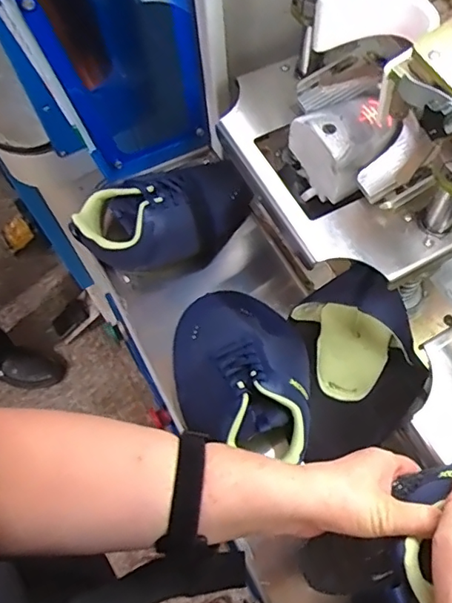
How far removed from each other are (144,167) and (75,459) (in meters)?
0.504

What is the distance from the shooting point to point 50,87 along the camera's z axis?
610mm

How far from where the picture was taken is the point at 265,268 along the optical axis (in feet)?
2.966

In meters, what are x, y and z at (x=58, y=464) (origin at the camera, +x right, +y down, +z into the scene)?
(-0.104, 0.104, 0.351)

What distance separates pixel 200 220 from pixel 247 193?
87mm

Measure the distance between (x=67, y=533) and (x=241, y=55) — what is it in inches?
22.44

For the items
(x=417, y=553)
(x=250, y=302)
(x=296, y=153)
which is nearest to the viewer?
(x=417, y=553)

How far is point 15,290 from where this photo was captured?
1661 millimetres

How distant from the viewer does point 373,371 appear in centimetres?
60.4

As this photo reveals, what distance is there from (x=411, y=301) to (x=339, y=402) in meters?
0.162

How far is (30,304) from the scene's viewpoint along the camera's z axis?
164.3cm

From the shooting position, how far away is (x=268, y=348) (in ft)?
1.977

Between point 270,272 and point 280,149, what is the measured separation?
0.221 metres

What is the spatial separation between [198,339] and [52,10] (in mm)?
762

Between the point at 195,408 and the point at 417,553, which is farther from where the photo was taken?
the point at 195,408

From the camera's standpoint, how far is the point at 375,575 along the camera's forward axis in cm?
42.0

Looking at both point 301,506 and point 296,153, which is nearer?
point 301,506

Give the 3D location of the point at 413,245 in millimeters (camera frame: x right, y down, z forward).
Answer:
(189, -56, 504)

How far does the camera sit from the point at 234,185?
729 mm

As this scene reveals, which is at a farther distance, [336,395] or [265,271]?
[265,271]

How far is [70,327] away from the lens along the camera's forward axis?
150.2 centimetres

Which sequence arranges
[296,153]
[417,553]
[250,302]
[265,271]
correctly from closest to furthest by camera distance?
[417,553]
[296,153]
[250,302]
[265,271]

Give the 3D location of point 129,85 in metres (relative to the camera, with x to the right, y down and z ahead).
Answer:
(-0.140, -0.324, 0.805)
